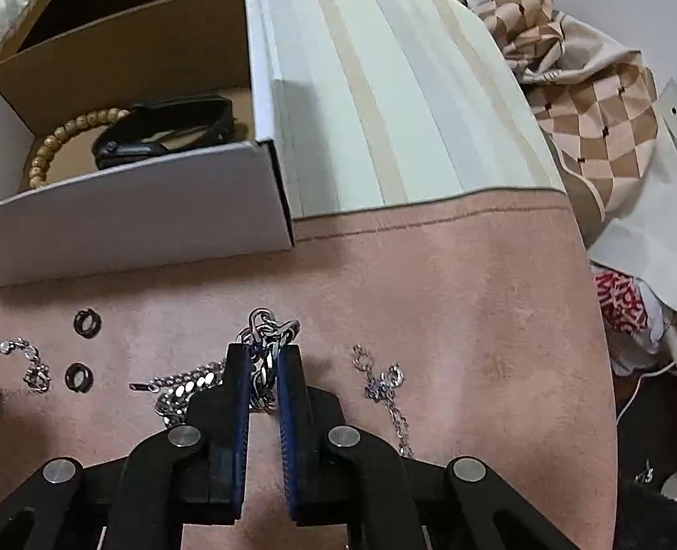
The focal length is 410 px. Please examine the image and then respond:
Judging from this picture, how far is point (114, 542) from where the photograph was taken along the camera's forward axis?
4.2 centimetres

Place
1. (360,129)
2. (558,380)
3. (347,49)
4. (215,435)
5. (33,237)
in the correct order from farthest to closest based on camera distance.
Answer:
1. (347,49)
2. (360,129)
3. (558,380)
4. (33,237)
5. (215,435)

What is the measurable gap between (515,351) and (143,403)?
155 millimetres

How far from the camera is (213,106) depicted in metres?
0.189

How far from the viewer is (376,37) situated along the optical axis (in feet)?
0.763

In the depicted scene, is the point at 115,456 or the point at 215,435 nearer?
the point at 215,435

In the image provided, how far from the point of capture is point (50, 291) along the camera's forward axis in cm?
16.6

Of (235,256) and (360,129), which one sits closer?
(235,256)

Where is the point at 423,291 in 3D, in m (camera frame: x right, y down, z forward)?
(0.036, 0.007, 0.167)

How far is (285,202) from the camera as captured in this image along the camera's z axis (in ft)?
0.472

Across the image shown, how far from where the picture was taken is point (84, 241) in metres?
0.141

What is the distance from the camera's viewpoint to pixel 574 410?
14.6cm

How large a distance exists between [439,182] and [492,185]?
0.028m

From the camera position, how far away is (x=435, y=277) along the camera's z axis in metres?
0.169

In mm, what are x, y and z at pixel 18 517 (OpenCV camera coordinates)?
(-48, 41, 40)

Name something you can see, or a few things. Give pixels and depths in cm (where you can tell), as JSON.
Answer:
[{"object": "fine silver chain", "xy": [387, 391]}, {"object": "thick silver chain", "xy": [193, 389]}, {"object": "wooden bead bracelet", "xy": [68, 134]}, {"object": "striped cloth", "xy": [397, 83], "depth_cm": 21.5}, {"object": "open white box", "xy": [107, 214], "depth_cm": 12.7}, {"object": "black band", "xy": [167, 127]}]

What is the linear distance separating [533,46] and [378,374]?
59.9cm

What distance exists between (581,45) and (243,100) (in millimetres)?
647
